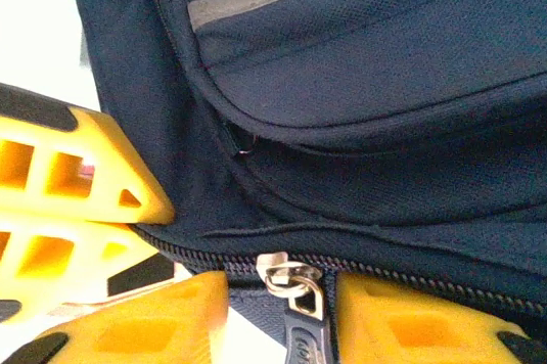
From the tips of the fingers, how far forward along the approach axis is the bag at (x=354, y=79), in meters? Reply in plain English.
In the gripper's forward direction, the gap from the tips to the bag at (x=354, y=79) measures 0.031 meters.

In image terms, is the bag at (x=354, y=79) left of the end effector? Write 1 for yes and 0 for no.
0

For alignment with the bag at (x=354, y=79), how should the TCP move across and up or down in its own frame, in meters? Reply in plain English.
Aligning the claw with the bag at (x=354, y=79) in the gripper's own frame takes 0.019 meters to the right and 0.041 meters up.

